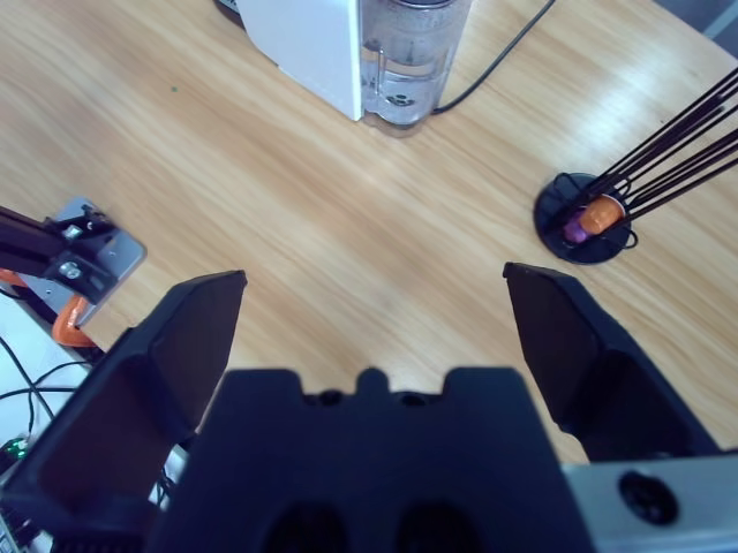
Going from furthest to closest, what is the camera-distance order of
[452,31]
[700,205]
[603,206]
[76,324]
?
1. [700,205]
2. [76,324]
3. [603,206]
4. [452,31]

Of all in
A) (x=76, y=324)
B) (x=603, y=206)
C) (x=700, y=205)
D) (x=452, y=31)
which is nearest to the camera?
(x=452, y=31)

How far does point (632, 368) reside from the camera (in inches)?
2.86

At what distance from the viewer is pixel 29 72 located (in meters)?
0.42

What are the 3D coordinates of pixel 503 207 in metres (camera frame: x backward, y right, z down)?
(-0.402, 0.147, -0.099)

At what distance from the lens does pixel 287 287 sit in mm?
378

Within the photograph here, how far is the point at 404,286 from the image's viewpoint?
1.256 feet

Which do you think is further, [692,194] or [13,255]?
[692,194]

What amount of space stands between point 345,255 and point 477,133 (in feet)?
0.73

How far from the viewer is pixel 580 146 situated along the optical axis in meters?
0.42

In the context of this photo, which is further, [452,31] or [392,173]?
[392,173]

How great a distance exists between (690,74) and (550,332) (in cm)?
58.6

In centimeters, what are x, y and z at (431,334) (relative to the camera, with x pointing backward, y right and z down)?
(-37.4, 5.9, 4.7)

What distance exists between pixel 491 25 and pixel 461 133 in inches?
6.43

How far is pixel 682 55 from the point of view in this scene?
44.3cm

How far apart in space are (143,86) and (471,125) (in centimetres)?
40.7

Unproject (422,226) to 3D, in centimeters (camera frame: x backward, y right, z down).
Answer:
(-39.6, 5.2, -7.6)

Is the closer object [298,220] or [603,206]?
[603,206]

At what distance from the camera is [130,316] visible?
36.7cm

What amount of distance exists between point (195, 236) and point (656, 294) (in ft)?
1.73

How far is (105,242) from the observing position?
37.0 cm

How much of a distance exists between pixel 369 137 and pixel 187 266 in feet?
0.85

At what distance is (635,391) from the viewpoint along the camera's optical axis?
7.2 centimetres
